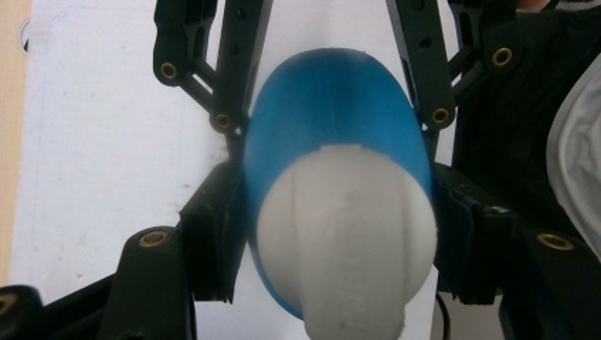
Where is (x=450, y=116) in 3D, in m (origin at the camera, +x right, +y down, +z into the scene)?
(0.048, -0.017, 0.099)

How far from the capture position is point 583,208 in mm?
370

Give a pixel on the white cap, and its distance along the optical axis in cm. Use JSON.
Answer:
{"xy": [346, 240], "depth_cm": 5.7}

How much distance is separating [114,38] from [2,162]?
214mm

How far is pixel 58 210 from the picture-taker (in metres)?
0.368

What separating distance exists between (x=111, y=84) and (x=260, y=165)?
1.204 feet

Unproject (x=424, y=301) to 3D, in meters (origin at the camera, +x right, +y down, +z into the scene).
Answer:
(0.133, 0.140, 0.328)

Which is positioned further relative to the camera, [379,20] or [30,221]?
[30,221]

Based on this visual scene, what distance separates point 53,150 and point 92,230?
4.24 inches

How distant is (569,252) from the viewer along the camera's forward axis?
6.1 centimetres

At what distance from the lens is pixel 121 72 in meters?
0.359

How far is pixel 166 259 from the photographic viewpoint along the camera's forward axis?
0.064 meters

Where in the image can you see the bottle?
(326, 112)

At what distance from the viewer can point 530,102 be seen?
389 millimetres

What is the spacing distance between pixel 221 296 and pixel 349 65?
6.8 centimetres

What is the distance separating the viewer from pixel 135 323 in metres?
0.050

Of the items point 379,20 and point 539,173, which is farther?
point 539,173

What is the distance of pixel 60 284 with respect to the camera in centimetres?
36.8

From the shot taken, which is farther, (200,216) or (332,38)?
(332,38)
